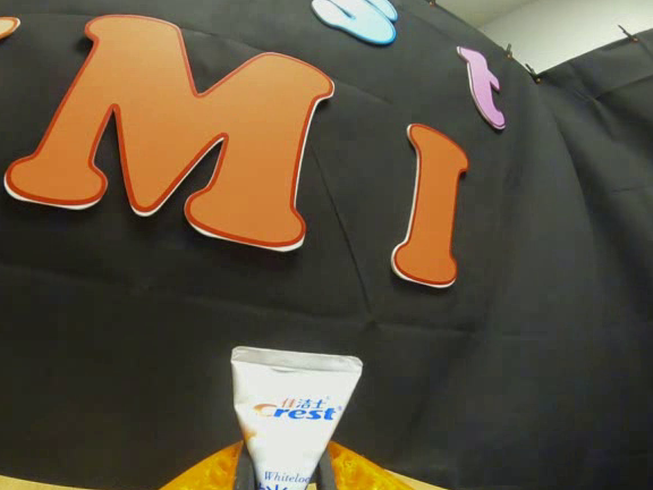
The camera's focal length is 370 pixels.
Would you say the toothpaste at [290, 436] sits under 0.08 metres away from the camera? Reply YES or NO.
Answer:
NO.
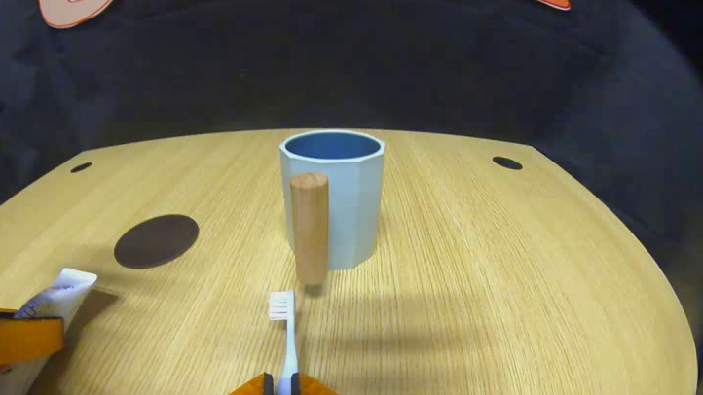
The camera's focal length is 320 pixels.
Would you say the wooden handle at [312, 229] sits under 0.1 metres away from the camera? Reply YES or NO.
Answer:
NO.
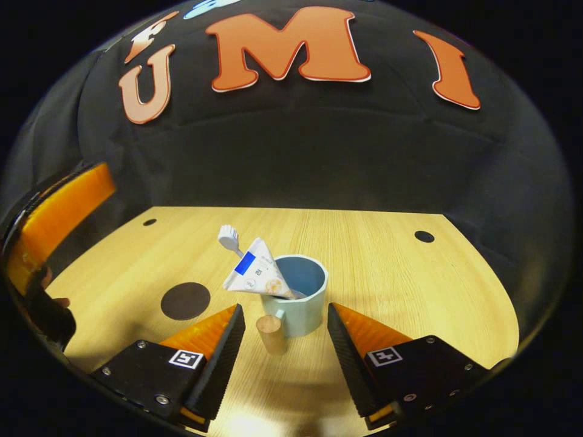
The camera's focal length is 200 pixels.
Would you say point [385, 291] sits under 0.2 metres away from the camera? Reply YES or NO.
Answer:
NO.
